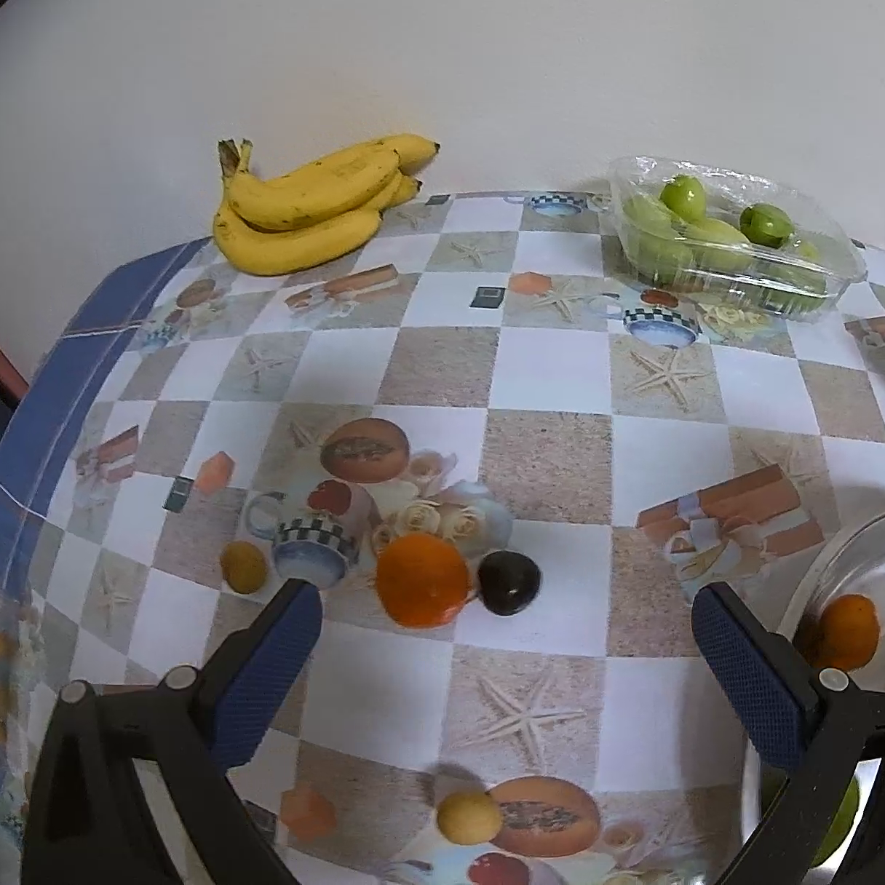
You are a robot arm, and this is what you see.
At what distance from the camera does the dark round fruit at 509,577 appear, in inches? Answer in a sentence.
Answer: Relative to the camera, the dark round fruit at 509,577 sits at a depth of 7.0 in.
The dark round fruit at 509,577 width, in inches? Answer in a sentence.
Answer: The width of the dark round fruit at 509,577 is 1.0 in.
